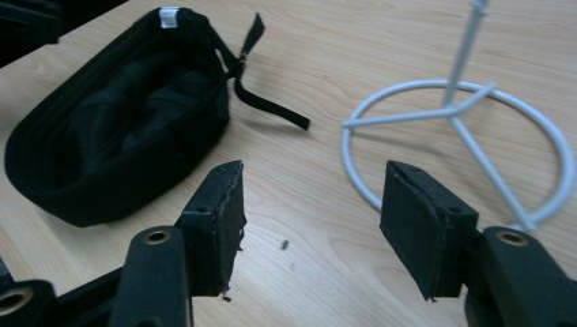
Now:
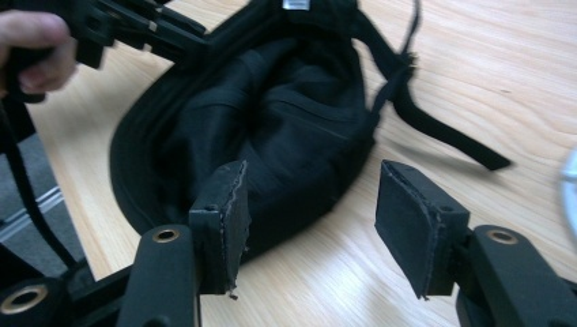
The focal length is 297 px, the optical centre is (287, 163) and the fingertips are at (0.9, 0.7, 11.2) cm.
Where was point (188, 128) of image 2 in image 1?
[76, 124]
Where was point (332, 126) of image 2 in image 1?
[196, 112]
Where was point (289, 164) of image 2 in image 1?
[160, 142]
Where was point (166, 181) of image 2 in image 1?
[62, 169]
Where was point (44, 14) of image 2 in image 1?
out of view
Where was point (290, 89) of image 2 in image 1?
[167, 89]
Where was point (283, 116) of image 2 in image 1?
[157, 109]
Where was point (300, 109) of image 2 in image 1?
[171, 103]
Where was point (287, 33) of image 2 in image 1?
[170, 47]
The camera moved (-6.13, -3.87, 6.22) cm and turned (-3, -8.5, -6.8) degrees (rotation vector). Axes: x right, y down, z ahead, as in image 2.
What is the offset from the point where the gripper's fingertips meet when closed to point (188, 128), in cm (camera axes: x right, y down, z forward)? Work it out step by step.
Match in image 1: (76, 124)
Lens distortion: small
With the camera's turn undone = (76, 124) rotated by (3, 8.5, 6.8) degrees = (141, 92)
Shift in x = 141 - 188 = -47 px
Pixels from centre = 141 - 287 = -146 px
Depth = (focal length × move right - pixels from centre × move ahead) / shift = (297 × (-6.13) - (-146) × 6.22) / (-47) = (-1820.61 - (-908.12)) / (-47) = -912.49 / (-47) = 19.4 cm
Right of the camera = (x - centre x) × depth / focal length = (188 - 287) × 19.4 / 297 = -6.5 cm
Down from the camera = (y - centre y) × depth / focal length = (128 - 163) × 19.4 / 297 = -2.3 cm
From the fingertips = (right, down, depth) - fingertips = (-6.5, -2.3, 19.4) - (0.9, 0.7, 11.2) = (-7.4, -3.0, 8.2) cm
Would the fingertips close on that exact spot? no
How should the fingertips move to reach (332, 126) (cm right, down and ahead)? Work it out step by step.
Match in image 1: (196, 112)
Lens distortion: small
With the camera's turn undone = (196, 112) rotated by (3, 8.5, 6.8) degrees = (249, 90)
Shift in x = 249 - 332 = -83 px
Pixels from centre = 249 - 287 = -38 px
Depth = (focal length × move right - pixels from centre × move ahead) / shift = (297 × (-6.13) - (-38) × 6.22) / (-83) = (-1820.61 - (-236.36)) / (-83) = -1584.25 / (-83) = 19.1 cm
Right of the camera = (x - centre x) × depth / focal length = (332 - 287) × 19.1 / 297 = 2.9 cm
Down from the camera = (y - centre y) × depth / focal length = (126 - 163) × 19.1 / 297 = -2.4 cm
From the fingertips = (right, down, depth) - fingertips = (2.9, -2.4, 19.1) - (0.9, 0.7, 11.2) = (2.0, -3.1, 7.9) cm
Would the fingertips close on that exact spot? no
